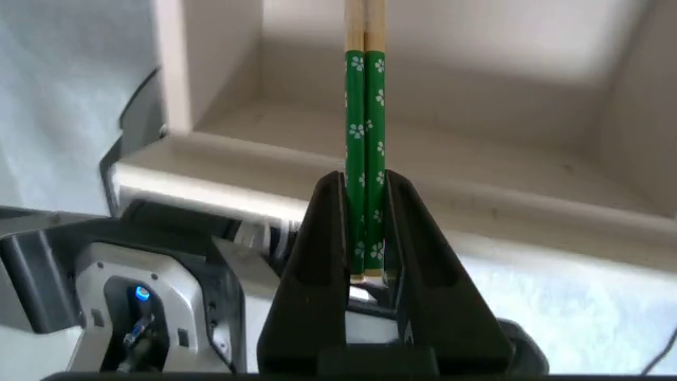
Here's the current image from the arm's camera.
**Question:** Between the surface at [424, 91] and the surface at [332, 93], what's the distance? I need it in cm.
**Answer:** 9.2

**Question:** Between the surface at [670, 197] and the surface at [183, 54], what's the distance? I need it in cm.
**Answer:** 33.5

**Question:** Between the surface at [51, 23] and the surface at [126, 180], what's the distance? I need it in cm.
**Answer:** 80.4

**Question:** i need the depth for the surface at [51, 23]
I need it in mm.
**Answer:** 747

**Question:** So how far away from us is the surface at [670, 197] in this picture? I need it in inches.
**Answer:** 8.5

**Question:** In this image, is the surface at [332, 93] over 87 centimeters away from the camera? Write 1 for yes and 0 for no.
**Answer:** 0

